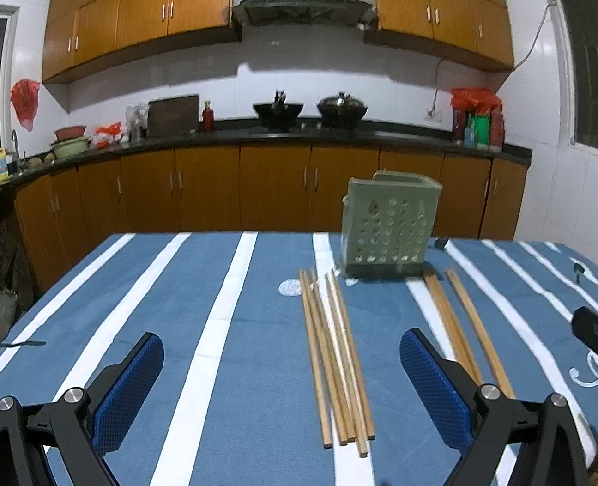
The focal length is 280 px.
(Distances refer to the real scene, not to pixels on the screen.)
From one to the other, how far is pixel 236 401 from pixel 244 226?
147.6 cm

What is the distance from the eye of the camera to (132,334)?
275mm

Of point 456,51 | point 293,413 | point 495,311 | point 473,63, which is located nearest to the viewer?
point 293,413

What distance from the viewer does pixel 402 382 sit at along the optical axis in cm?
23.7

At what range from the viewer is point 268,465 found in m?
0.16

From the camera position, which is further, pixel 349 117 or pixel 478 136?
pixel 478 136

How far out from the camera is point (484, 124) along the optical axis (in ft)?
5.55

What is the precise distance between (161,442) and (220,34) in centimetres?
207.5

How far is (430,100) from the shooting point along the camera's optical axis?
6.110 feet

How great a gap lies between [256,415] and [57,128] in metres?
2.75

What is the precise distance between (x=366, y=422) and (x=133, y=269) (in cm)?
40.3

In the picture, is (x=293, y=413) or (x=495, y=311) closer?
(x=293, y=413)

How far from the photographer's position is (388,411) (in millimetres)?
208

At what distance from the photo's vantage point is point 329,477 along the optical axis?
6.01 inches

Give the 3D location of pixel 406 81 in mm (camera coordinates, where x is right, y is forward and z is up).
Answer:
(828, 1808, 1224)

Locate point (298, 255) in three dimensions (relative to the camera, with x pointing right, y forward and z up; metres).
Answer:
(-0.001, 0.473, -0.021)

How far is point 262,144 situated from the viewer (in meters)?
1.46

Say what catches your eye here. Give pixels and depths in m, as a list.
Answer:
- pale green holder [389,229]: 0.384 m
- tabletop [209,367]: 0.249 m
